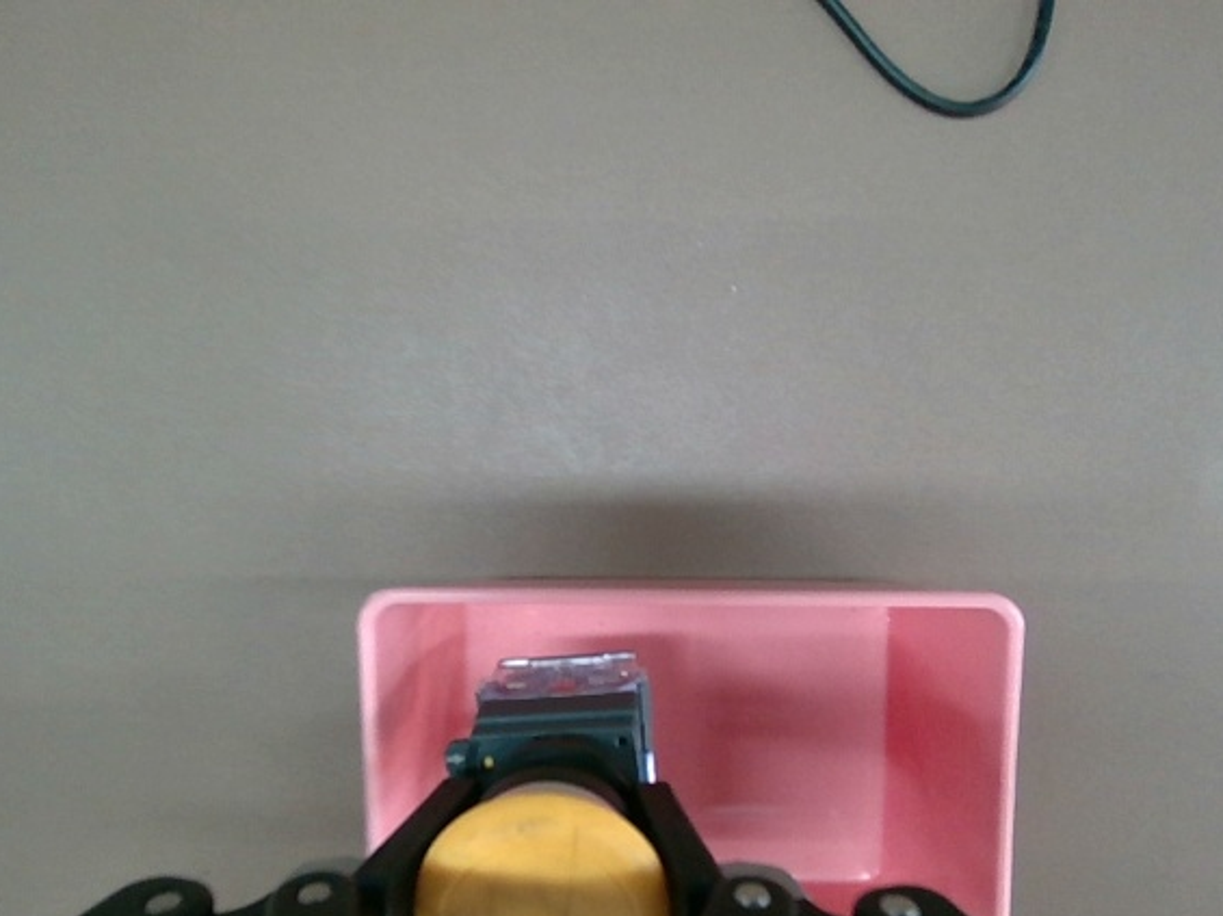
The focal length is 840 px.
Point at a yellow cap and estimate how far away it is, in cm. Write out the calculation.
Pixel: (540, 914)
Endpoints: (416, 910), (667, 910)
Size in the image = 667 - 416 = 251 px
True size ≈ 3.7 cm
Distance from the camera = focal length · true size / size in the image = 840 · 3.7 / 251 = 12.4 cm
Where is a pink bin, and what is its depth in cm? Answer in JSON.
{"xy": [838, 724], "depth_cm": 25.1}
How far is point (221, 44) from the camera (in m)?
0.244
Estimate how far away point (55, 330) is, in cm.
25.0
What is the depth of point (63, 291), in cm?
25.0
